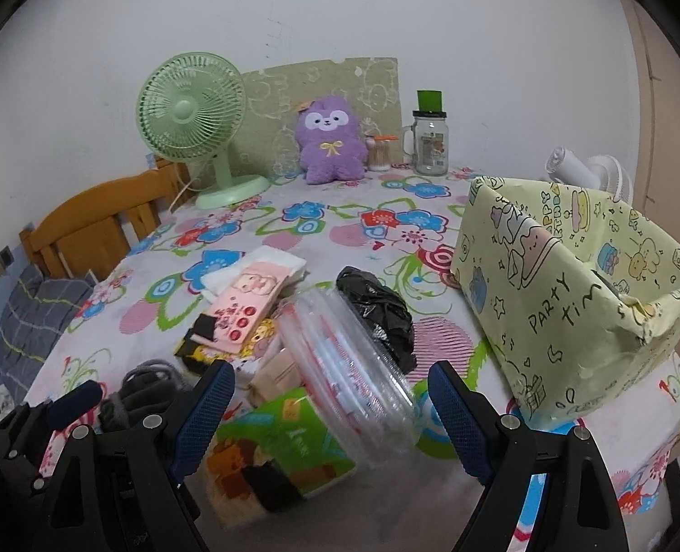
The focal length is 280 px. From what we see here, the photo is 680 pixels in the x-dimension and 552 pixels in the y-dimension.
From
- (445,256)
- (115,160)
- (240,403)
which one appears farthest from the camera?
(115,160)

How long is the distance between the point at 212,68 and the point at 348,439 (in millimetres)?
530

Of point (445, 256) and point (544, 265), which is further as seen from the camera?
point (445, 256)

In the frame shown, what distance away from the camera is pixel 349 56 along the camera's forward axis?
0.51 m

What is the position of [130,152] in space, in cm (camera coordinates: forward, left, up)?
(56.4, 58.1, 35.7)

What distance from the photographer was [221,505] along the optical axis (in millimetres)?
85

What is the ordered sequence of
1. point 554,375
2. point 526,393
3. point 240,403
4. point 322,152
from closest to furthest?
point 554,375 → point 526,393 → point 240,403 → point 322,152

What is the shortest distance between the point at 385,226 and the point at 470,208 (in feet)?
0.54

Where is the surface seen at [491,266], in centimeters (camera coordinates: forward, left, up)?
(16.2, -9.8, 0.7)

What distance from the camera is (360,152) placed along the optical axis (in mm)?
537

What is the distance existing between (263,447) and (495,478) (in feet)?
0.34

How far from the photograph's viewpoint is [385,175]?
1.832 feet

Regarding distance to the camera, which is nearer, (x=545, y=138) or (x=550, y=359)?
(x=550, y=359)

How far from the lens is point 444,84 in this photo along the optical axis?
1.777 ft

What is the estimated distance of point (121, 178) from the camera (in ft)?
1.91

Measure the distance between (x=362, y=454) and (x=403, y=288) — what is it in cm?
15.4

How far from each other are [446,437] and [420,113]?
553 mm

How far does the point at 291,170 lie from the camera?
2.171 feet

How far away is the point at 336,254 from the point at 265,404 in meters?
0.19

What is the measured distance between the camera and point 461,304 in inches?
8.51

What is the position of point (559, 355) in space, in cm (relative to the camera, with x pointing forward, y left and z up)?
(9.5, -10.1, -3.5)

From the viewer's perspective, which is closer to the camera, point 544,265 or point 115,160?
point 544,265

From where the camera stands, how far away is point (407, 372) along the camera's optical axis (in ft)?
0.55
